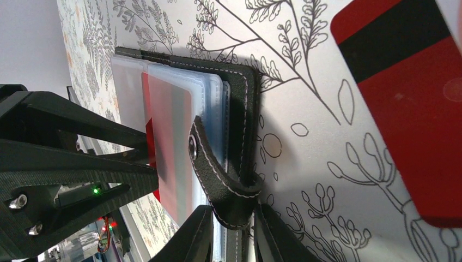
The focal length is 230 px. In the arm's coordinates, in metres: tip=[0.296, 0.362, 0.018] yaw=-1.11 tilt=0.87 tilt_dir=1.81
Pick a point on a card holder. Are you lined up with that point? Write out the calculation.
Card holder: pixel (231, 188)
Spot straight below the gripper: (236, 216)
Offset right in the picture: about 0.009 m, ignoring height (the point only appears left of the landing spot because of the viewpoint)
Offset up in the picture: about 0.020 m
Picture right, in the arm's axes = (cos(yaw), sin(yaw)) = (cos(-1.11), sin(-1.11)) = (0.445, -0.896)
Picture up, in the arm's axes = (-sin(yaw), cos(yaw)) = (0.896, 0.445)
Move = offset right * picture right + offset up * picture up = 0.009 * (0.445, -0.896) + 0.020 * (0.896, 0.445) = (0.022, 0.001) m
Goal = tip + move = (0.296, 0.362) + (0.022, 0.001) = (0.318, 0.363) m
Length of the move = sqrt(0.022^2 + 0.001^2) = 0.022 m
Lined up (within 0.02 m)? 0.022 >= 0.02, so no
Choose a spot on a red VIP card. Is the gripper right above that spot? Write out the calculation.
Red VIP card: pixel (393, 38)
Spot straight below the gripper: (236, 216)
Offset right in the picture: about 0.044 m
Offset up in the picture: about 0.064 m
Picture right, in the arm's axes = (cos(yaw), sin(yaw)) = (cos(-1.11), sin(-1.11)) = (0.445, -0.896)
Picture up, in the arm's axes = (-sin(yaw), cos(yaw)) = (0.896, 0.445)
Move = offset right * picture right + offset up * picture up = 0.044 * (0.445, -0.896) + 0.064 * (0.896, 0.445) = (0.077, -0.011) m
Goal = tip + move = (0.296, 0.362) + (0.077, -0.011) = (0.373, 0.351) m
Length of the move = sqrt(0.077^2 + (-0.011)^2) = 0.078 m
Lined up (within 0.02 m)? 0.078 >= 0.02, so no
